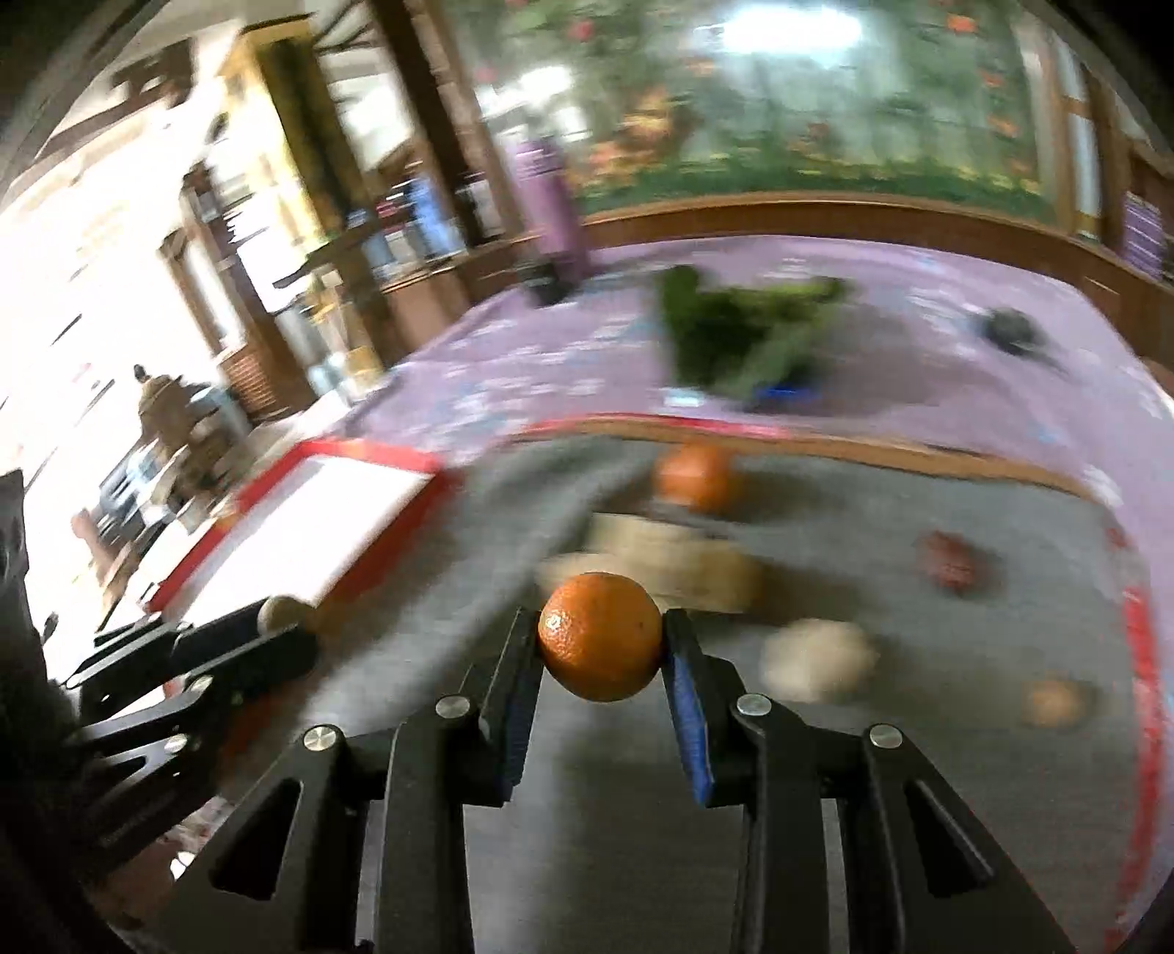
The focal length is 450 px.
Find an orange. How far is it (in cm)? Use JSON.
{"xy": [596, 624], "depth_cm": 10.2}
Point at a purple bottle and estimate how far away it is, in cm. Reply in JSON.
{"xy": [548, 203], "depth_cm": 51.3}
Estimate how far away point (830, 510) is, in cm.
19.1
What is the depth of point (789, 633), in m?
0.159
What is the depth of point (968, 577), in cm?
13.9
